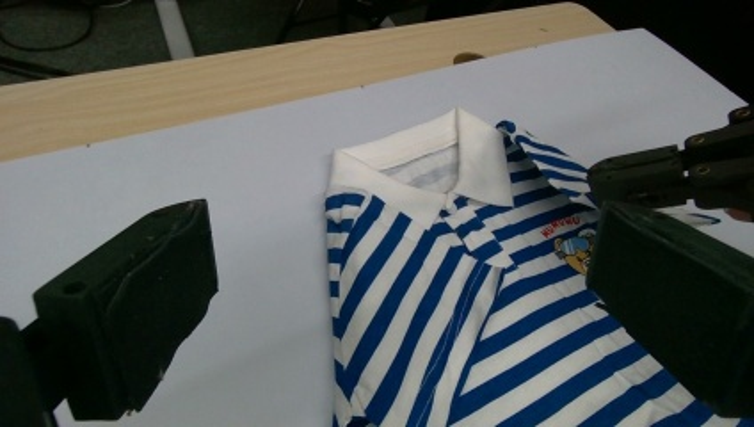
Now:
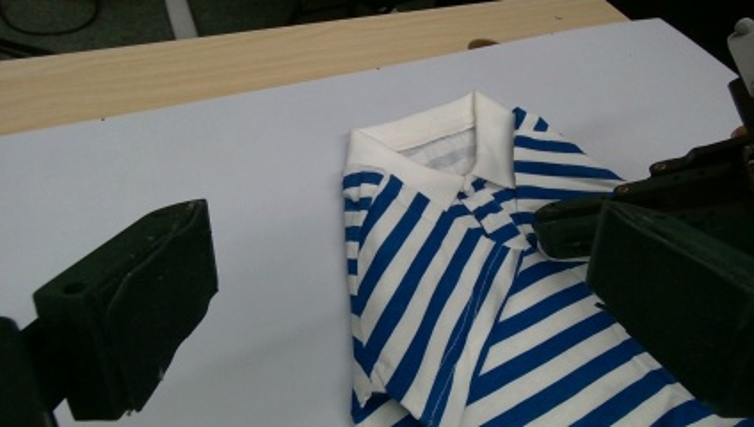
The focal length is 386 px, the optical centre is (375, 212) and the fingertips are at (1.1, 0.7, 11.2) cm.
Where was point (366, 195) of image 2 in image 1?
[348, 217]
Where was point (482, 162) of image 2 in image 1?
[465, 179]
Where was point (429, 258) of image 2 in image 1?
[410, 279]
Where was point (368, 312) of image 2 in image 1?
[349, 335]
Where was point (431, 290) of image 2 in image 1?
[411, 312]
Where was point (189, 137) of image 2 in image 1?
[175, 161]
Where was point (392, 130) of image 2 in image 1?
[374, 150]
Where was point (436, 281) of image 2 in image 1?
[417, 303]
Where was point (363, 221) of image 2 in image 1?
[345, 243]
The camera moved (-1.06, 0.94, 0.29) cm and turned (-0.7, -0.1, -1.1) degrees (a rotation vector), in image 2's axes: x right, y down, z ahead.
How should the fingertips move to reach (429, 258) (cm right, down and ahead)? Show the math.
Same point in image 1: (410, 279)
Lens distortion: small
Without the rotation = (410, 279) rotated by (0.7, 0.1, 1.1) degrees = (409, 275)
Shift in x = 409 - 429 = -20 px
Pixels from centre = 409 - 375 = 34 px
Depth = (focal length * move right - pixels from centre * move ahead) / shift = (386 * (-1.06) - 34 * 0.29) / (-20) = (-409.16 - 9.86) / (-20) = -419.02 / (-20) = 21.0 cm
Right of the camera = (x - centre x) * depth / focal length = (429 - 375) * 21.0 / 386 = 2.9 cm
Down from the camera = (y - centre y) * depth / focal length = (258 - 212) * 21.0 / 386 = 2.5 cm
From the fingertips = (right, down, depth) - fingertips = (2.9, 2.5, 21.0) - (1.1, 0.7, 11.2) = (1.8, 1.8, 9.8) cm
If I closed now, would that point be between the fingertips? no
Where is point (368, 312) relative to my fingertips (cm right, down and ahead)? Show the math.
Same point in image 1: (349, 335)
Lens distortion: small
Without the rotation = (349, 335) rotated by (0.7, 0.1, 1.1) degrees = (347, 329)
Shift in x = 347 - 368 = -21 px
Pixels from centre = 347 - 375 = -28 px
Depth = (focal length * move right - pixels from centre * move ahead) / shift = (386 * (-1.06) - (-28) * 0.29) / (-21) = (-409.16 - (-8.12)) / (-21) = -401.04 / (-21) = 19.1 cm
Right of the camera = (x - centre x) * depth / focal length = (368 - 375) * 19.1 / 386 = -0.3 cm
Down from the camera = (y - centre y) * depth / focal length = (312 - 212) * 19.1 / 386 = 4.9 cm
From the fingertips = (right, down, depth) - fingertips = (-0.3, 4.9, 19.1) - (1.1, 0.7, 11.2) = (-1.4, 4.2, 7.9) cm
If I closed now, would that point be between the fingertips? no
